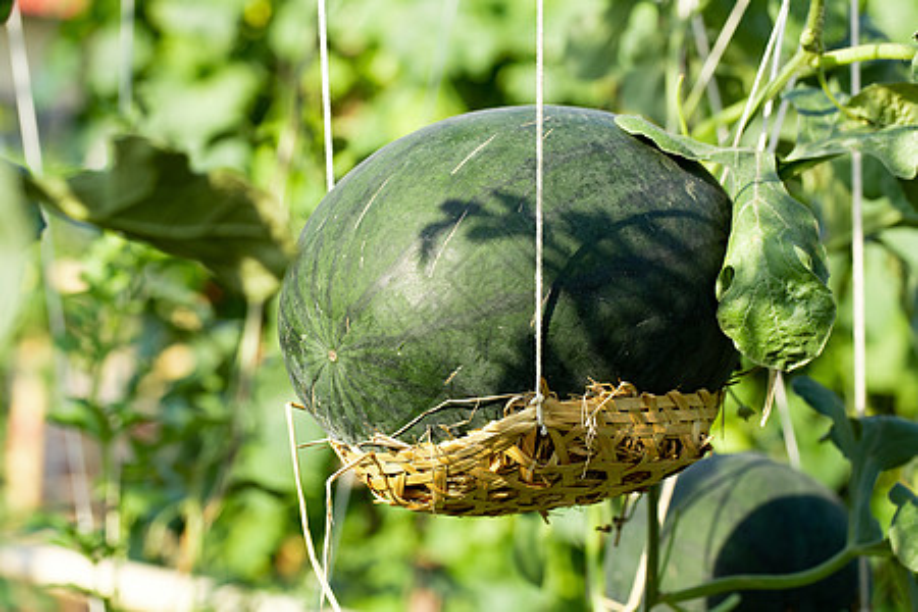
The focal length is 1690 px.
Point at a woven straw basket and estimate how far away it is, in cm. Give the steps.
Location: (543, 457)
Edges: (364, 482), (715, 417)
Size in pixels = sqrt((715 - 364)^2 + (482 - 417)^2) = 357 px
True size: about 20.3 cm
Distance from the camera = focal length * true size / size in pixels = 1690 * 20.3 / 357 = 96.1 cm
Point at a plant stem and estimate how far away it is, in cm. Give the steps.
Location: (780, 578)
Edges: (657, 600), (888, 549)
Size in pixels = sqrt((888 - 657)^2 + (600 - 549)^2) = 237 px
True size: about 16.7 cm
Distance from the camera = focal length * true size / size in pixels = 1690 * 16.7 / 237 = 119.1 cm
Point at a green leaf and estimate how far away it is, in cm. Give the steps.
Location: (180, 213)
Edges: (31, 178), (290, 251)
Size in pixels = sqrt((290 - 31)^2 + (251 - 178)^2) = 269 px
True size: about 12.7 cm
Distance from the camera = focal length * true size / size in pixels = 1690 * 12.7 / 269 = 79.8 cm
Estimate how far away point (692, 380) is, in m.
0.999
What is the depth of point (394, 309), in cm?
96.7
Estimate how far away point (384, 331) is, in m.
0.970
